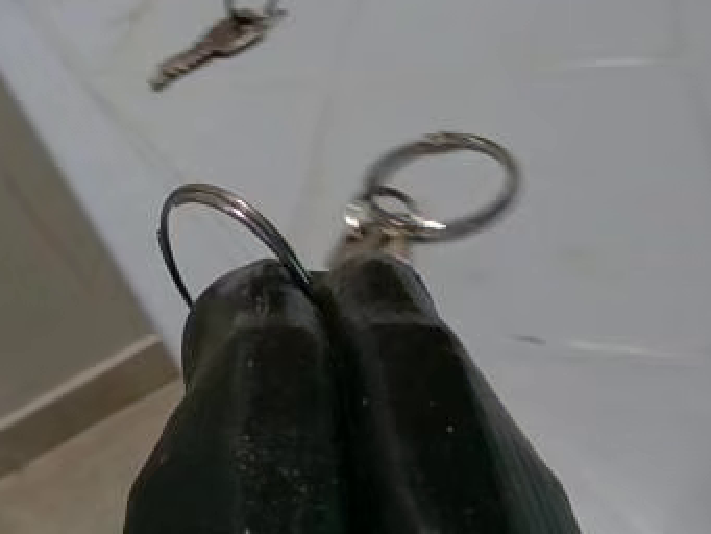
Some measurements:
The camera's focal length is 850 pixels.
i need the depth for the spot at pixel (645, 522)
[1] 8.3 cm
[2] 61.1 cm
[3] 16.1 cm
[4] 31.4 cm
3
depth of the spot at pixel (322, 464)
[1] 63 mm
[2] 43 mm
1
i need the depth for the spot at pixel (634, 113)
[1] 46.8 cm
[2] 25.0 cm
2
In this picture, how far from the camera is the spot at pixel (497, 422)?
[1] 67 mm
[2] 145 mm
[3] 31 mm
1
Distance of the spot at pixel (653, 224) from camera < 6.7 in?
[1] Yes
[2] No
2
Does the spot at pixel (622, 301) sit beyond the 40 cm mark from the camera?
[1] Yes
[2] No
2
